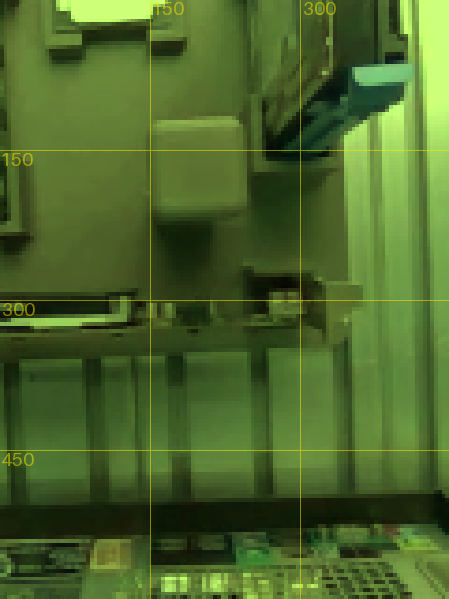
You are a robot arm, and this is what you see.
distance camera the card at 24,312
292 mm.

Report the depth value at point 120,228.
369 mm.

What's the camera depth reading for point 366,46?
225 mm.

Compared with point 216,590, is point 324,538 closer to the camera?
Nope.

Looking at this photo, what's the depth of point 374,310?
385 mm.

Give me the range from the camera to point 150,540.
357 mm.

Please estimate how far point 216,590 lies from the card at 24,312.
130 mm.

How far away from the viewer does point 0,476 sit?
372 mm.

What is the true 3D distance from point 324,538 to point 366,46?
219 mm.

